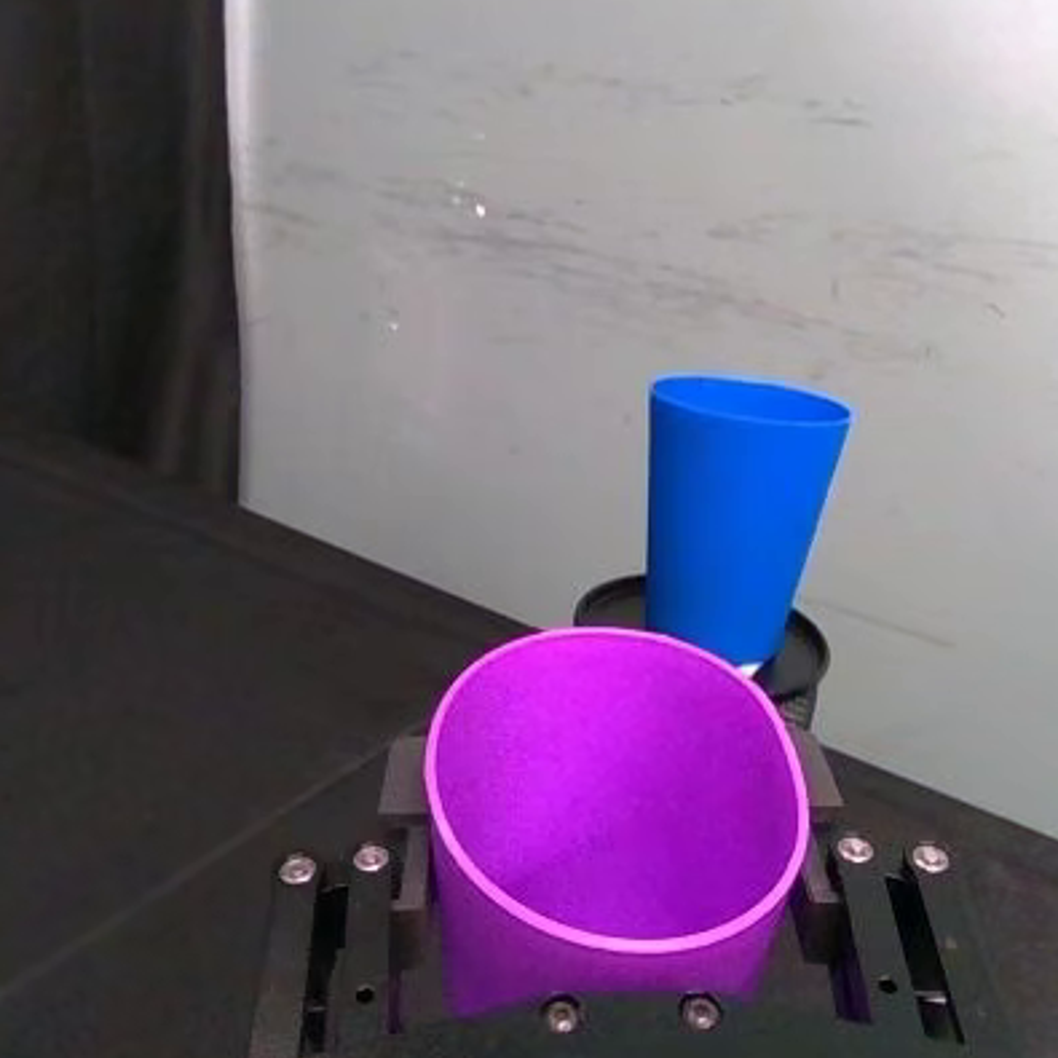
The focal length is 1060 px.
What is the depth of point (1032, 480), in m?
0.661
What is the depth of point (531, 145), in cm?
84.3
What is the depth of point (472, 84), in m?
0.867
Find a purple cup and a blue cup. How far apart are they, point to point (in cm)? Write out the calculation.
Purple cup: pixel (614, 780), depth ≈ 16.9 cm
Blue cup: pixel (745, 454), depth ≈ 30.8 cm
Gap in the image plane ≈ 7.1 cm
Depth gap = 30.8 - 16.9 = 13.9 cm
Straight-line distance = √(gap in the image plane² + depth gap²) = √(7.1² + 13.9²) = 15.6 cm
